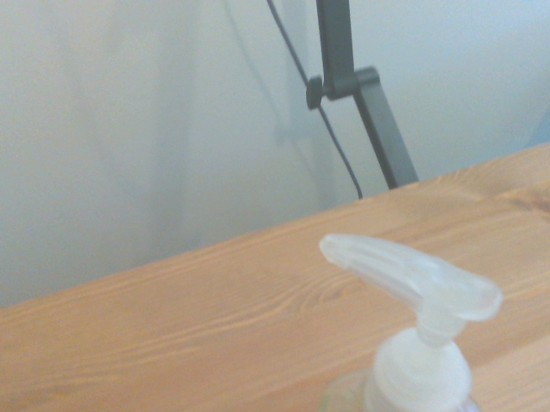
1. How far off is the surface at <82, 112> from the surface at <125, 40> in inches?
2.0 inches
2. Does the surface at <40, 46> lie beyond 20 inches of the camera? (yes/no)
No
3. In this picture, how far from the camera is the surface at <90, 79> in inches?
12.1 inches
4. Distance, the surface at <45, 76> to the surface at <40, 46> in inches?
0.7 inches
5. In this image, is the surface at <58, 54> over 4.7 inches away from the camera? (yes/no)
Yes
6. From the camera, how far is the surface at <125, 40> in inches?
11.9 inches
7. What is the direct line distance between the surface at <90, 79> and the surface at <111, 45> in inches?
0.9 inches
